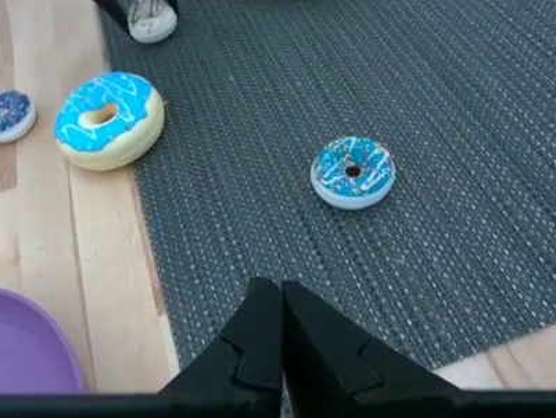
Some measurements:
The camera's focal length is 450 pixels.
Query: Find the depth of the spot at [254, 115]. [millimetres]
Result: 329
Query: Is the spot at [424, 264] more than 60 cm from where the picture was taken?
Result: Nope.
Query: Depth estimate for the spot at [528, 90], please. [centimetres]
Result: 30.5
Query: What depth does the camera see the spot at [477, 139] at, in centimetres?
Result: 29.0
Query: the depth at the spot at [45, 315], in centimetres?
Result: 24.0
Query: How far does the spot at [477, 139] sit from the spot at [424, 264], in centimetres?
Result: 9.4
